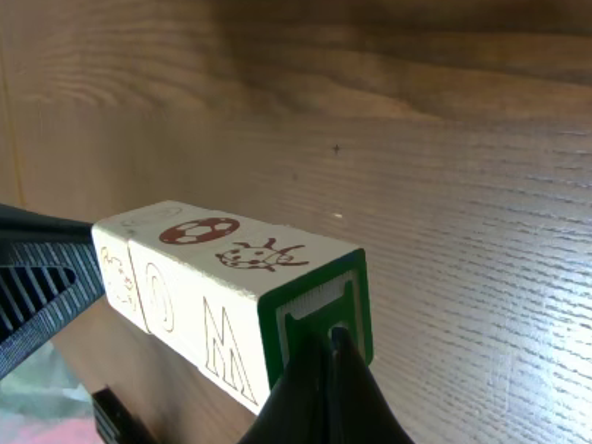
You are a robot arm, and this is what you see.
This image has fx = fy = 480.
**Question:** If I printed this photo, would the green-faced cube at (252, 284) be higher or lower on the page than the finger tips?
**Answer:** Higher.

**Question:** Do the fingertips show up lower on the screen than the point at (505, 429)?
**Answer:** No.

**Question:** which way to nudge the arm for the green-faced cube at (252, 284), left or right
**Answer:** Left.

